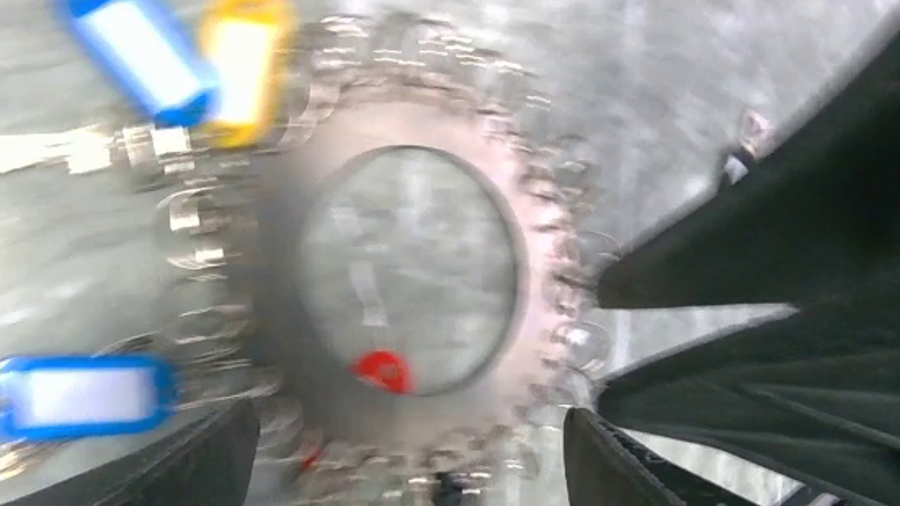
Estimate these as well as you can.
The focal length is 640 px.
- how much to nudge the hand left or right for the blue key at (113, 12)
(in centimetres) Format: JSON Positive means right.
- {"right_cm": -8.3}
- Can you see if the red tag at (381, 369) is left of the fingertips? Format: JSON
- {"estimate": true}
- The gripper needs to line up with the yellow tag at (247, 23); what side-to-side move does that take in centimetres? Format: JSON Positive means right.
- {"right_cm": -5.1}
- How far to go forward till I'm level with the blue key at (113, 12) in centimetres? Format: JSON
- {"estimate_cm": 9.8}
